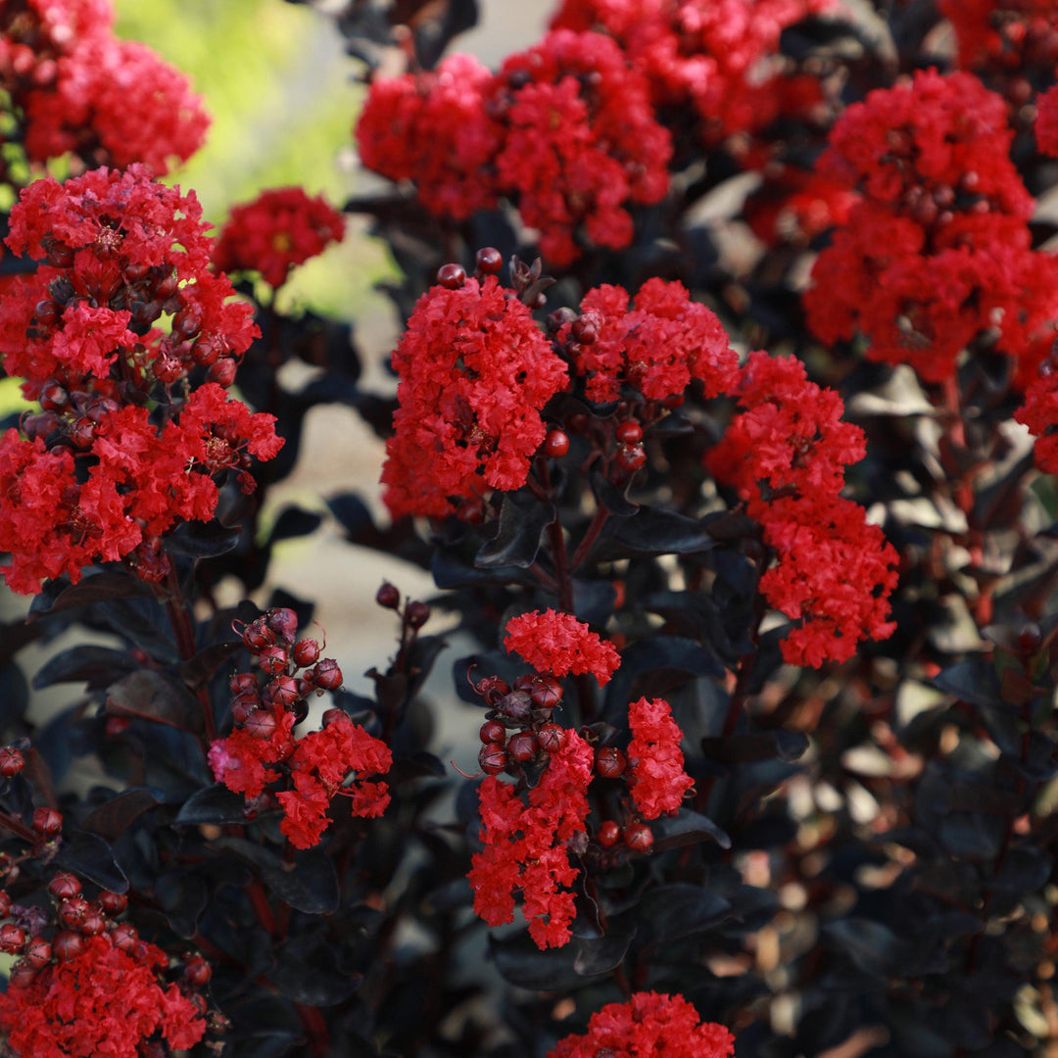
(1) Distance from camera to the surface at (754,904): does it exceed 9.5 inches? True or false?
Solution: true
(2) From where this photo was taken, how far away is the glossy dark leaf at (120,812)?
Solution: approximately 17 inches
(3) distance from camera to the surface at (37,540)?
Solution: approximately 16 inches
